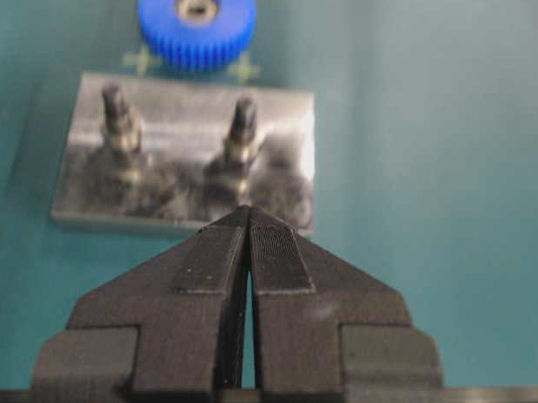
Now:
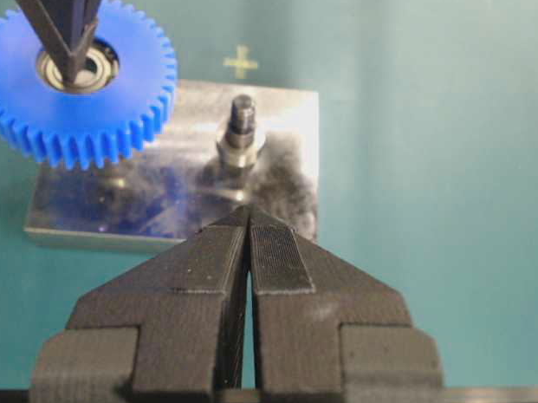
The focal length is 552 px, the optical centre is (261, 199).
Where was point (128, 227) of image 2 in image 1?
[144, 212]
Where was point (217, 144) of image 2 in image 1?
[223, 139]
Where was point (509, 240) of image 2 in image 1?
[485, 229]
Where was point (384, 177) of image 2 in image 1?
[372, 171]
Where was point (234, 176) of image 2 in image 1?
[238, 168]
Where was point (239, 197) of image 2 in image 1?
[242, 187]
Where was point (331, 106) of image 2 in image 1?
[326, 107]
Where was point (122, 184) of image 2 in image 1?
[138, 174]
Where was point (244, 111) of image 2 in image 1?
[247, 111]
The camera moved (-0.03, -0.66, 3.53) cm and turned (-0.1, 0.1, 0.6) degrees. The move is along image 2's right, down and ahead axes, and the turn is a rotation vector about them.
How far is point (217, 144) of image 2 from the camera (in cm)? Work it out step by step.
Same point in image 1: (223, 139)
Lens distortion: small
Without the rotation = (223, 139) rotated by (0.1, -0.1, -0.6) degrees = (221, 138)
Disparity in y = 138 - 144 = -6 px, too small to triangulate
Estimated depth ~ 28.0 cm
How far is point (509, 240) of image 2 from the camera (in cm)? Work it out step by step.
Same point in image 1: (485, 229)
Lens distortion: small
Without the rotation = (485, 229) rotated by (0.1, -0.1, -0.6) degrees = (484, 226)
Disparity in x = 484 - 509 = -25 px
Pixels from centre = 484 - 261 = 223 px
Depth = (focal length * move right - pixels from centre * move ahead) / disparity = (552 * (-0.03) - 223 * 3.53) / (-25) = (-16.56 - 787.19) / (-25) = -803.75 / (-25) = 32.1 cm
